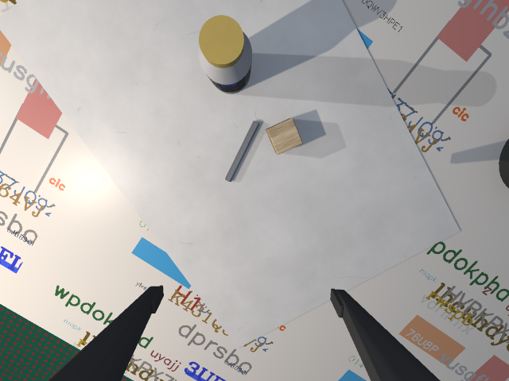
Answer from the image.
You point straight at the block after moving 3.8 cm right and 7.2 cm up.
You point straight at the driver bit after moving 0.6 cm left and 5.5 cm up.
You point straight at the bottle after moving 1.5 cm left and 13.0 cm up.
